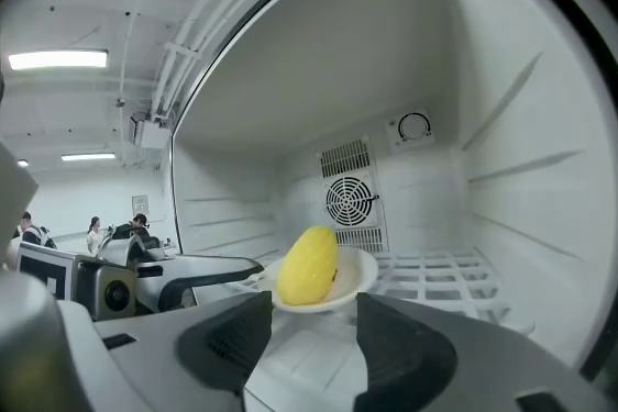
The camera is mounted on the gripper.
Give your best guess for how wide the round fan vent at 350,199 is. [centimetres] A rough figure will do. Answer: 8
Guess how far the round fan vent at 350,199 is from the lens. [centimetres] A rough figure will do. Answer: 27
